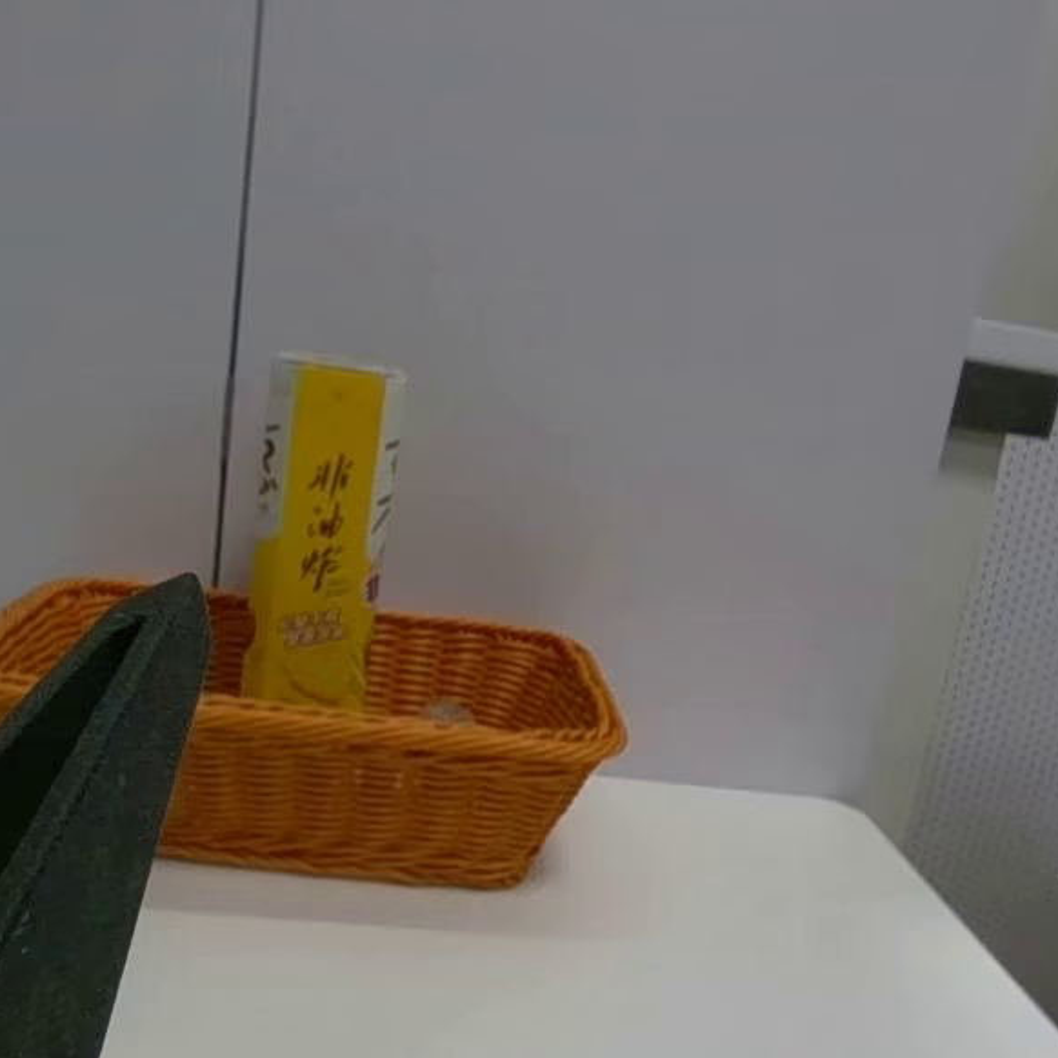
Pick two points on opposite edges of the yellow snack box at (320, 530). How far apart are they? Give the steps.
Real size ≈ 5.6 cm
Endpoints: (259, 523), (383, 539)
Size in pixels = √((383 - 259)² + (539 - 523)²) = 125 px
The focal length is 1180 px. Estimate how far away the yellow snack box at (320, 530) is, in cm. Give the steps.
Distance from the camera = focal length × real size / size in pixels = 1180 × 5.6 / 125 = 52.9 cm
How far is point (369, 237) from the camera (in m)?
0.61
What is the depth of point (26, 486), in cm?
63.3
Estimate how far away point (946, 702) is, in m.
1.49
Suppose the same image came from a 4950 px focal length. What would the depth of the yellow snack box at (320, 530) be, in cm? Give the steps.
Distance from the camera = focal length × real size / size in pixels = 4950 × 5.6 / 125 = 221.8 cm
